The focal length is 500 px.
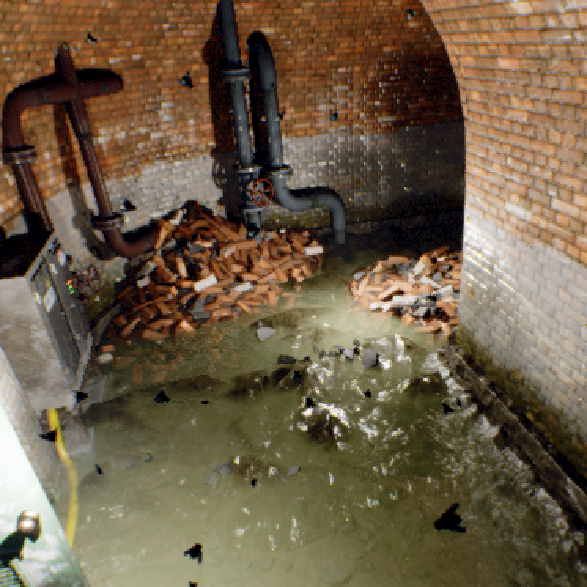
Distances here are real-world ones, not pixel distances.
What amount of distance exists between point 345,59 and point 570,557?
7808 mm

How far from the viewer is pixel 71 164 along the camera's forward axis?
262 inches

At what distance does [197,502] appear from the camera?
456cm

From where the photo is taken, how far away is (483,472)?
436 cm

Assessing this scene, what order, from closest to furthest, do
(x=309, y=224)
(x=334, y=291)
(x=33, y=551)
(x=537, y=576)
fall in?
(x=33, y=551)
(x=537, y=576)
(x=334, y=291)
(x=309, y=224)

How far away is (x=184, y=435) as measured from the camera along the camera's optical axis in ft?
17.3

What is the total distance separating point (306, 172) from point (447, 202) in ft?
9.85

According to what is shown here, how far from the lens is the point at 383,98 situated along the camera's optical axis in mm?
9081

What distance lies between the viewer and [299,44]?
8252 mm

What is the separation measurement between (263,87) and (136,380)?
463 cm

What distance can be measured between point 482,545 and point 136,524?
119 inches

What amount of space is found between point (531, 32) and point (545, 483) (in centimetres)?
340

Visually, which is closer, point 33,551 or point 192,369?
point 33,551

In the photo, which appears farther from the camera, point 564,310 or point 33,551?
point 564,310

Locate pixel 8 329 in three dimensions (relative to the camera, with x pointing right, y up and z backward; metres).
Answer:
(-2.37, -0.34, -4.49)

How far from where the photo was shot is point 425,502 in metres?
4.32

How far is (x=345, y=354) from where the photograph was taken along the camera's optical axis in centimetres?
603

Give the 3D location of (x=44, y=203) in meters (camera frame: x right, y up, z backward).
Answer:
(-2.61, 0.91, -5.80)

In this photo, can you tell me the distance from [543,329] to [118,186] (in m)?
5.91

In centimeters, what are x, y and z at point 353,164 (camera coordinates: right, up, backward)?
(115, 231, -951)

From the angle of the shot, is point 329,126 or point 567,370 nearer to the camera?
point 567,370

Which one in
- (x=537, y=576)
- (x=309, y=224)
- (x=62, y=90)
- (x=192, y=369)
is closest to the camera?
(x=537, y=576)

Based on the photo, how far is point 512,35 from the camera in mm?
3476
